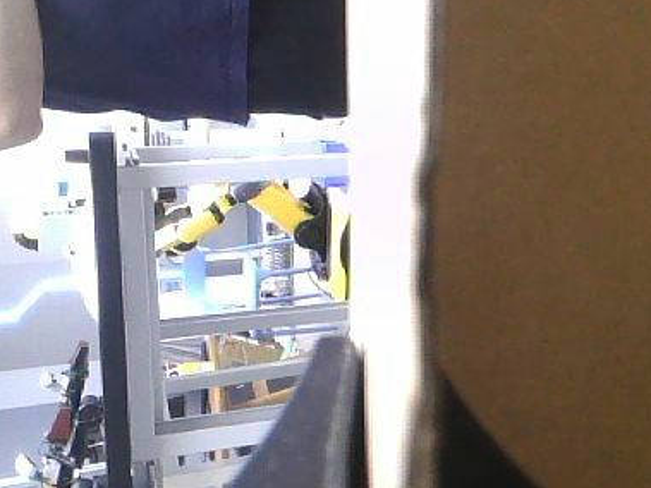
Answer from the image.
Query: Does pixel (0, 335) appear closer to the camera than pixel (301, 86) in this picture?
a) No
b) Yes
Result: a)
Query: distance from camera to pixel (117, 189)?
a) 1.711 m
b) 5.144 m
c) 2.967 m
Result: a)
Query: What's the camera's distance to pixel (194, 24)?
a) 0.695 m
b) 0.987 m
Result: b)
Query: is the camera less than 3 m away from pixel (21, 483)
a) No
b) Yes
Result: b)
Query: So how far away from us is pixel (43, 4) in this picture?
a) 0.452 m
b) 0.940 m
Result: b)
Query: Give me the range from the camera to pixel (268, 112).
a) 3.765 m
b) 1.109 m
c) 2.044 m
Result: b)
